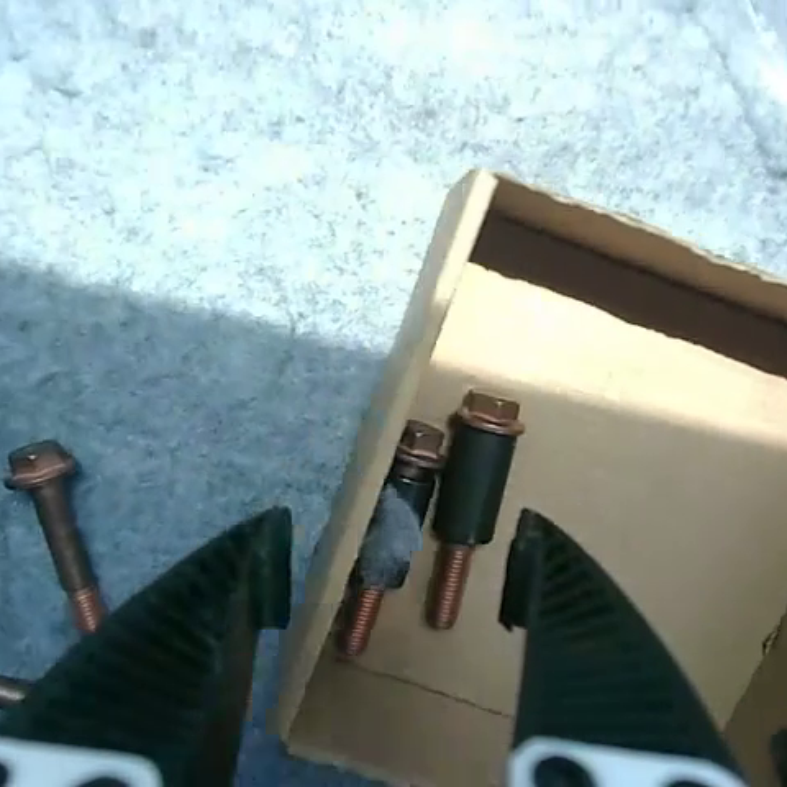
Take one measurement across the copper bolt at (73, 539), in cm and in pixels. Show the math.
Actual size ≈ 5.1 cm
Edge pixels: (26, 444), (99, 591)
Size in the image = √((99 − 26)² + (591 − 444)²) = 164 px
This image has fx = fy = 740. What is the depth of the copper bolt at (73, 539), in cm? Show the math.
Distance = focal length × actual size ÷ size in the image = 740 × 5.1 ÷ 164 = 23.0 cm
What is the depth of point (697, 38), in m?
0.211
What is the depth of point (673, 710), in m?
0.083
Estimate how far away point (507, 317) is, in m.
0.219
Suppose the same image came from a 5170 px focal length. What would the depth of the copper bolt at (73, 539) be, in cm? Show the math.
Distance = focal length × actual size ÷ size in the image = 5170 × 5.1 ÷ 164 = 160.8 cm
